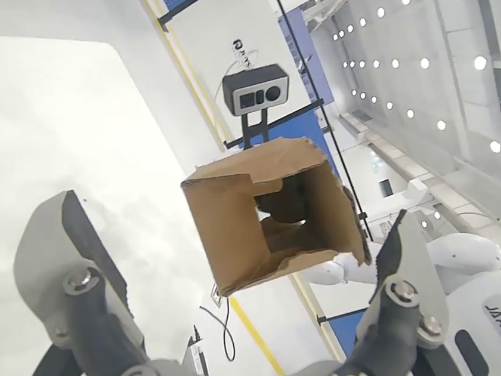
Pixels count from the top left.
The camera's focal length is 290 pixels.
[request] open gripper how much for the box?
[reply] around 91 millimetres
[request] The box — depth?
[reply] around 179 millimetres
